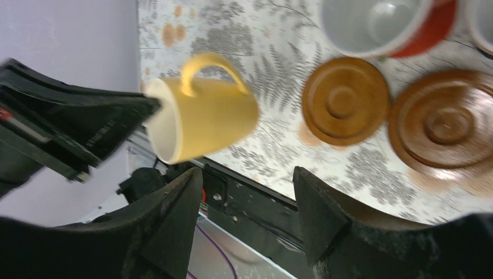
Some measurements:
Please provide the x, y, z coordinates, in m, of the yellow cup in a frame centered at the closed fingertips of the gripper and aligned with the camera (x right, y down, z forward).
(-0.037, -0.040, 0.071)

